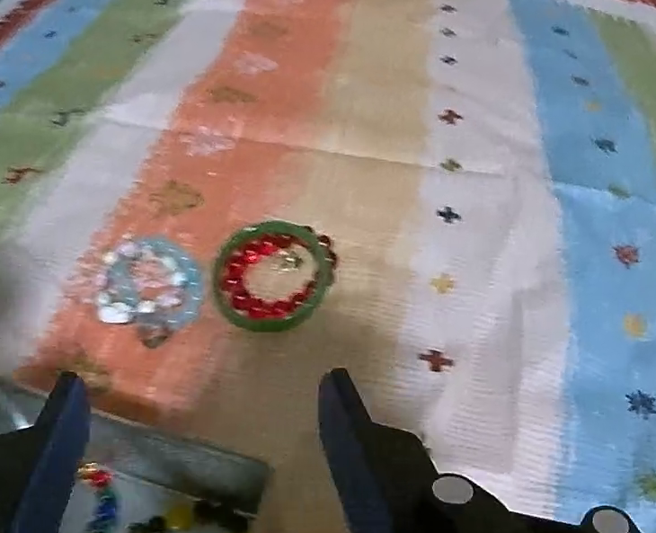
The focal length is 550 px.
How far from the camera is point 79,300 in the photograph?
0.319m

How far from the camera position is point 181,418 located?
27.5cm

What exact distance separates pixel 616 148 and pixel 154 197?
15.36 inches

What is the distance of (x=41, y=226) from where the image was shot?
357 millimetres

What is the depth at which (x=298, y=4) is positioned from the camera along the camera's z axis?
588 millimetres

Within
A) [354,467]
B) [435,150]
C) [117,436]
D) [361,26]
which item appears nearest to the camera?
[354,467]

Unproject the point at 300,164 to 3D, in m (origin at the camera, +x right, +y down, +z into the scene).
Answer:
(-0.020, -0.076, 0.410)

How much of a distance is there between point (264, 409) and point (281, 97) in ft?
0.946

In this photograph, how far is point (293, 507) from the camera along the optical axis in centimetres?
24.7

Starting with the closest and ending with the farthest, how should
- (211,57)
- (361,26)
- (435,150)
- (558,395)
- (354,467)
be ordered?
(354,467) < (558,395) < (435,150) < (211,57) < (361,26)

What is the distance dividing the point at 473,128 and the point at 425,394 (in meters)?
0.248

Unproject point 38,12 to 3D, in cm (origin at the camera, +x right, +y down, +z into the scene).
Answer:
(-37.4, -34.7, 61.1)

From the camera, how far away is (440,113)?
45.6 centimetres

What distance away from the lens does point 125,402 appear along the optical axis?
0.278 meters

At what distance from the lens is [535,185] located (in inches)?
15.68

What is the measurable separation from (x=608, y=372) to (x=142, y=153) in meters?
0.370

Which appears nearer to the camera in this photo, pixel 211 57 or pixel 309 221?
pixel 309 221

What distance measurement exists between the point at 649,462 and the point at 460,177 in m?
0.240

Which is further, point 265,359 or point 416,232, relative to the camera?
point 416,232

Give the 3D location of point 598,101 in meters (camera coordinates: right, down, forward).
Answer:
(0.275, -0.156, 0.484)

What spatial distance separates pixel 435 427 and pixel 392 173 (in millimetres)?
199

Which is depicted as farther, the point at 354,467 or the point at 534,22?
the point at 534,22

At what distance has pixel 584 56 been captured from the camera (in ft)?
1.785
